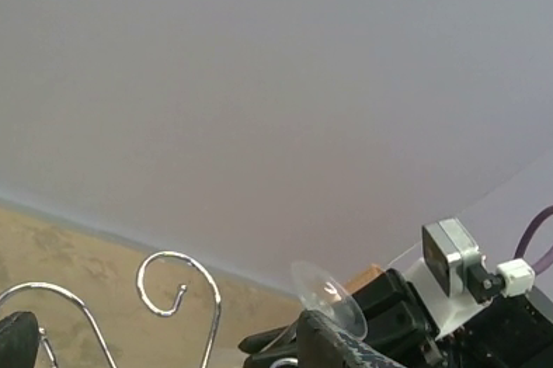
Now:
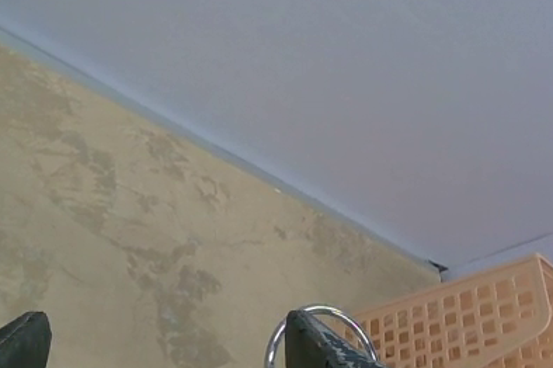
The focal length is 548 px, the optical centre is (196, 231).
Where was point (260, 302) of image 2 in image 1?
[161, 360]
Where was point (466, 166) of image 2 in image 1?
[315, 209]
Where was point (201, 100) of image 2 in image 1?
[76, 192]
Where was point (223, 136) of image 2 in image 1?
[103, 221]
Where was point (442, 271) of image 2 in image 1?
hidden
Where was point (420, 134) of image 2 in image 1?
[269, 189]
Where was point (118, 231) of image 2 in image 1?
hidden
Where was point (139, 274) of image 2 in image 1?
[42, 353]
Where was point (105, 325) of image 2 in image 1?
out of view
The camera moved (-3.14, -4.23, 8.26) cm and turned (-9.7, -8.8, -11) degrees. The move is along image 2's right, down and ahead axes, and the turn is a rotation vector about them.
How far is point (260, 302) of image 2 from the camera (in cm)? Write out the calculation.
In image 1: (161, 360)
Lens distortion: small
Corrected for the turn = (161, 360) rotated by (9.7, 8.8, 11) degrees = (230, 264)
Disparity in y = 264 - 302 = -38 px
Pixels from centre = 264 - 231 = 33 px
Depth = (focal length * move down - pixels from centre * move ahead) / disparity = (548 * (-4.23) - 33 * 8.26) / (-38) = (-2318.04 - 272.58) / (-38) = -2590.62 / (-38) = 68.2 cm
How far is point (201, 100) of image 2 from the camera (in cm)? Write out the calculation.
In image 1: (76, 192)
Lens distortion: small
Corrected for the turn = (76, 192) rotated by (9.7, 8.8, 11) degrees = (178, 84)
Disparity in x = 178 - 201 = -23 px
Pixels from centre = 178 - 196 = -18 px
Depth = (focal length * move right - pixels from centre * move ahead) / disparity = (548 * (-3.14) - (-18) * 8.26) / (-23) = (-1720.72 - (-148.68)) / (-23) = -1572.04 / (-23) = 68.3 cm
